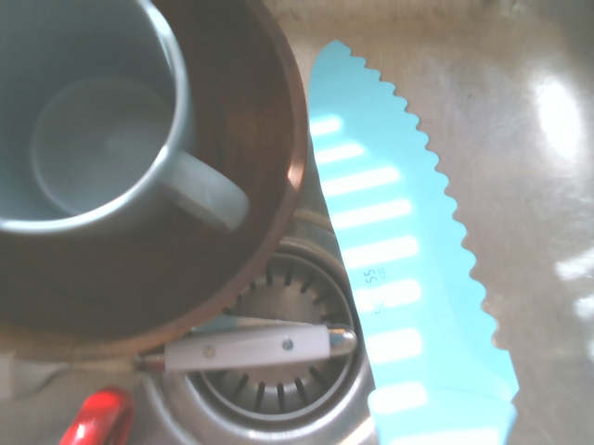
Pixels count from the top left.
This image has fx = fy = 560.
* **more distant: the turquoise knife @ column 390, row 251 or the point at column 270, row 187:** The turquoise knife @ column 390, row 251
* **which nearer the point at column 81, row 335 or the point at column 537, row 380:** The point at column 81, row 335
* **measured depth of the point at column 92, row 19:** 214 mm
